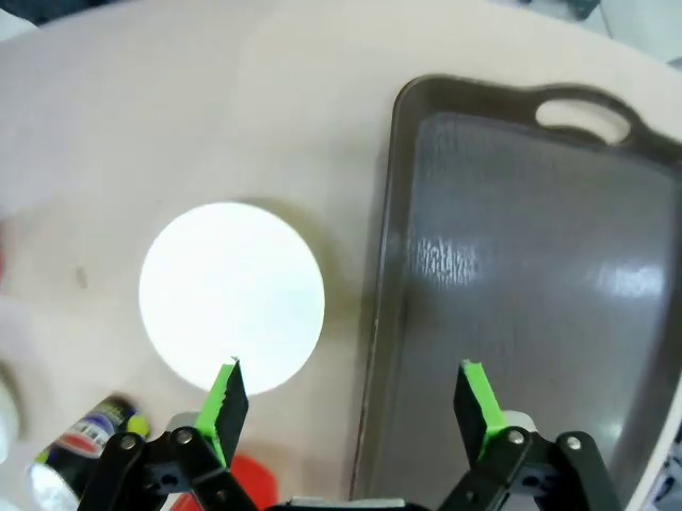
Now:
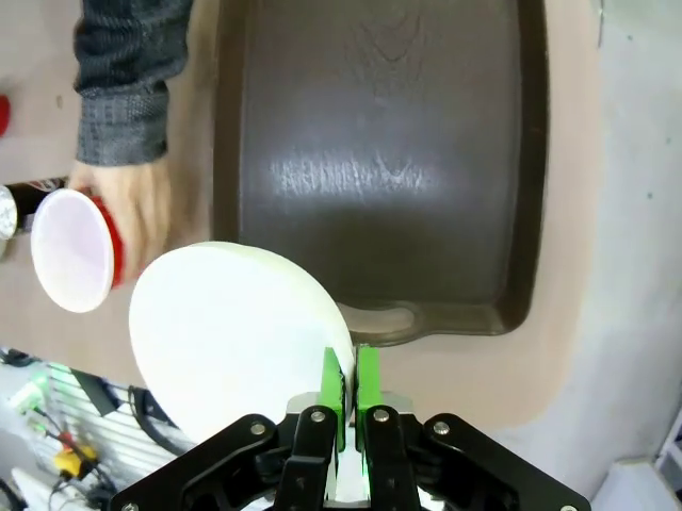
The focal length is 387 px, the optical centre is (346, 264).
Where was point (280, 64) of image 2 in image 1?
[447, 318]
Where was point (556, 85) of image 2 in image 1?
out of view
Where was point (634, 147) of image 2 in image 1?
hidden
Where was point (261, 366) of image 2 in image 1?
out of view
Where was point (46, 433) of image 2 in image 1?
out of view
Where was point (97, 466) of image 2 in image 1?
out of view
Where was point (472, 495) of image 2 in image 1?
on the gripper
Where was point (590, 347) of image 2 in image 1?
hidden
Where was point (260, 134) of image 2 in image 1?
[412, 401]
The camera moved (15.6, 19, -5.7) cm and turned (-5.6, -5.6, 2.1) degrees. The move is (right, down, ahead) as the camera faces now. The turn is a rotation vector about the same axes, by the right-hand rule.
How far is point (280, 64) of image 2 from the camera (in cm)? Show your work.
Match in image 1: (447, 318)
Lens distortion: too large to triangulate
Estimated depth ≈ 31.4 cm
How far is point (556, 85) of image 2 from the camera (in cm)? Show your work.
Match in image 1: out of view, so can't triangulate
Estimated depth ≈ 28.9 cm
